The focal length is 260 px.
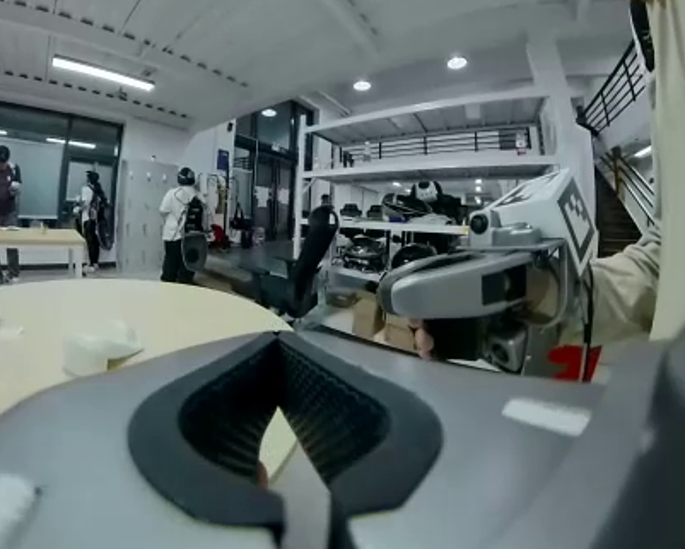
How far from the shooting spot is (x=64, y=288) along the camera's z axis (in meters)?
0.59

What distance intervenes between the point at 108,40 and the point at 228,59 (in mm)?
1412

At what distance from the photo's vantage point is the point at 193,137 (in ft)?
13.63

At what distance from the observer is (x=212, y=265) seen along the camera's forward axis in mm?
3915

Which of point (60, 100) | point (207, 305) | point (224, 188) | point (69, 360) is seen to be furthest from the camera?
point (224, 188)

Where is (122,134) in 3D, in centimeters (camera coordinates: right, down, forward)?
(-381.3, -231.9, 299.0)

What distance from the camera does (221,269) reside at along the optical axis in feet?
12.56

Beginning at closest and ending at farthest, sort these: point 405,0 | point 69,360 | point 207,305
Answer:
1. point 69,360
2. point 207,305
3. point 405,0

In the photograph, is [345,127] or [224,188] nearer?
[345,127]

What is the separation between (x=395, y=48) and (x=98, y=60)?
144.70 inches

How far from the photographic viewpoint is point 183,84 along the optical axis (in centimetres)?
256.2

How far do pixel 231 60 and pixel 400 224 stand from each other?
109.03 inches

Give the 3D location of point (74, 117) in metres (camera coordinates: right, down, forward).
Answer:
(-4.357, -2.390, 2.246)

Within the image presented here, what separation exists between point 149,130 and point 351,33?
397.1 centimetres

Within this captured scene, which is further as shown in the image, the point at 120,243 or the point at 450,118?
the point at 120,243

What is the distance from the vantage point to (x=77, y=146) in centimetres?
246.2

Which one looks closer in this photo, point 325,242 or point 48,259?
point 325,242

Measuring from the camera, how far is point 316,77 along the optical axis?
2.72 m

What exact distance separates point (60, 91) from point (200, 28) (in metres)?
2.94

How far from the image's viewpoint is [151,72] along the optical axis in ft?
6.80

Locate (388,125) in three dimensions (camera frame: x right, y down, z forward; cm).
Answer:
(46.1, -128.5, 206.8)

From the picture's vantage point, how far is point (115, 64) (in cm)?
168.5

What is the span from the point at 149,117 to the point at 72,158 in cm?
158.7
